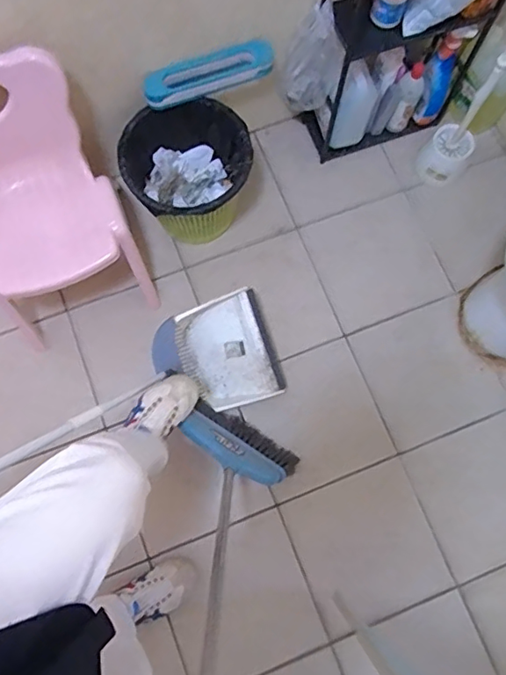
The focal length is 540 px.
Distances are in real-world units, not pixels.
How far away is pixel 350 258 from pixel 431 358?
12.51 inches

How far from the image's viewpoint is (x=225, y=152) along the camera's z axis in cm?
128.8

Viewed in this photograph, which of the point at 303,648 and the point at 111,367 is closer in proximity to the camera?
the point at 303,648

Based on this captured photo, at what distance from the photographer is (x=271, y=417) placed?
1260 mm

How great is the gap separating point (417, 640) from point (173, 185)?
1.145 meters

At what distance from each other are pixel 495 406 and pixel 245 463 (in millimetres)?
625

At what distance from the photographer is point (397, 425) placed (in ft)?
4.118

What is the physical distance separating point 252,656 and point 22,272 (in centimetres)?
92.2

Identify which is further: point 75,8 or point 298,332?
point 298,332

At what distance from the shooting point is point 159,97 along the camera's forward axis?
1125 millimetres

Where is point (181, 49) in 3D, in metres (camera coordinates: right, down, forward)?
(-0.146, -0.585, 1.099)

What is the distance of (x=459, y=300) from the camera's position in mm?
1337

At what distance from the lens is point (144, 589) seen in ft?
3.673

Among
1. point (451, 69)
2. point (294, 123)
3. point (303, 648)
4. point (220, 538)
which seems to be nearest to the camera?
point (220, 538)

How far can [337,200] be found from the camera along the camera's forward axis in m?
1.402

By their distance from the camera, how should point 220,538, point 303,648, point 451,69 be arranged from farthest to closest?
point 451,69, point 303,648, point 220,538

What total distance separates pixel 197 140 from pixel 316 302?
0.477 metres

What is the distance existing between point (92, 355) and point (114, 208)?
38.6cm

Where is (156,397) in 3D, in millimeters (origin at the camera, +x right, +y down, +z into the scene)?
(-185, 116, 1039)

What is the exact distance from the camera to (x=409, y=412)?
1.260m

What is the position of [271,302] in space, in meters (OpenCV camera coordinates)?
(0.047, -0.087, 1.352)

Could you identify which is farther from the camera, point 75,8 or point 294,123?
point 294,123

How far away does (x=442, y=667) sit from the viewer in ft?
3.836
